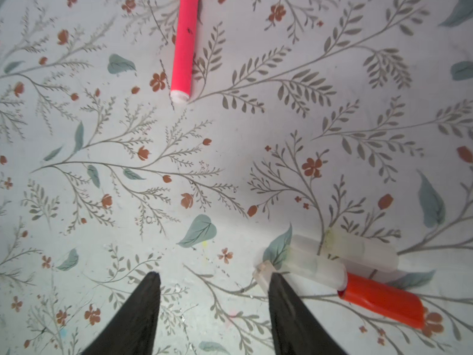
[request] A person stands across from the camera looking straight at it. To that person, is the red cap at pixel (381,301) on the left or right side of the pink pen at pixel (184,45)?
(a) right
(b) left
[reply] b
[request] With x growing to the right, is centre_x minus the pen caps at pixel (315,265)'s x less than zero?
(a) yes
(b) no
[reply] a
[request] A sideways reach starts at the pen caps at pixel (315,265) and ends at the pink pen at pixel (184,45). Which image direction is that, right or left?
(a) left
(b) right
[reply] a
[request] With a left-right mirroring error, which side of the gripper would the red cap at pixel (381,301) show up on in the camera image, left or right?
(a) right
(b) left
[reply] b
